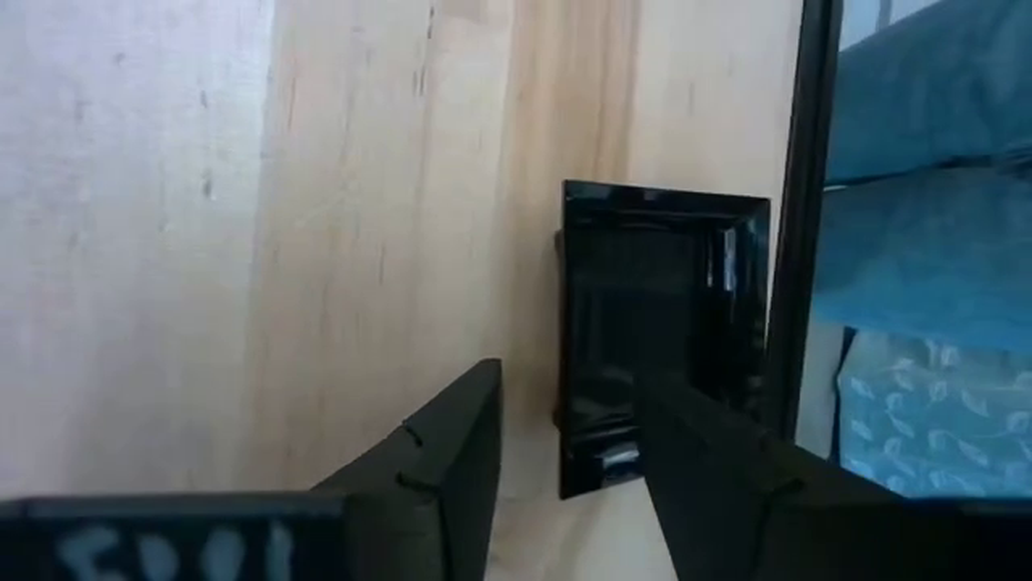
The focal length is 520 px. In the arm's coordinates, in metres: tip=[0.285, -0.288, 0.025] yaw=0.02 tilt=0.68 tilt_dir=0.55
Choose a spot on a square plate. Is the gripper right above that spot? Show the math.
Square plate: pixel (661, 331)
Going straight down, the gripper lands at: (568, 386)
Error right in the picture ≈ 0.022 m
Error up in the picture ≈ 0.011 m
Picture right, in the arm's axes = (cos(yaw), sin(yaw)) = (cos(0.02), sin(0.02)) = (1.000, 0.020)
Picture up, in the arm's axes = (-sin(yaw), cos(yaw)) = (-0.020, 1.000)
Move = error right · picture right + error up · picture up = 0.022 · (1.000, 0.020) + 0.011 · (-0.020, 1.000) = (0.022, 0.011) m
New position = tip + move = (0.285, -0.288) + (0.022, 0.011) = (0.307, -0.277) m
Distance to move = √(0.022² + 0.011²) = 0.025 m
Lined up (within 0.02 m)? 0.025 ≥ 0.02, so no
